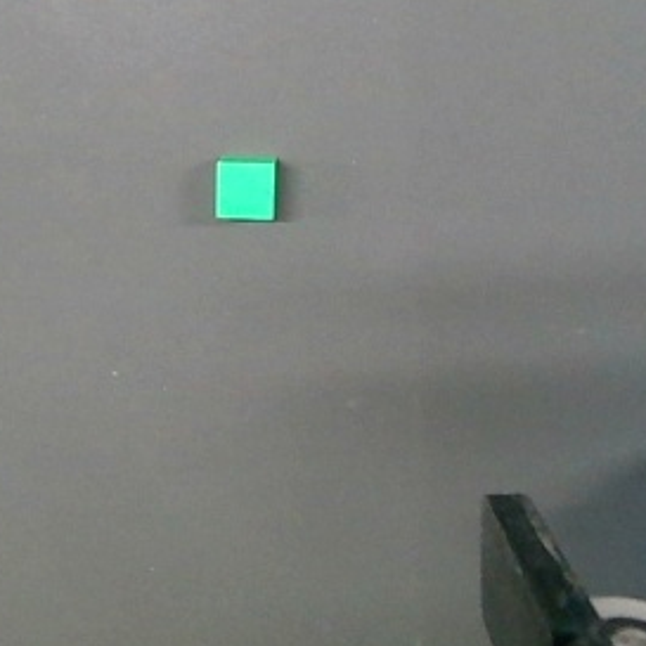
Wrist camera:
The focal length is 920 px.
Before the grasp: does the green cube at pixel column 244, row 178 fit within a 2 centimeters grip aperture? no
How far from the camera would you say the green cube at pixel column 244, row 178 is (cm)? 55.8 centimeters
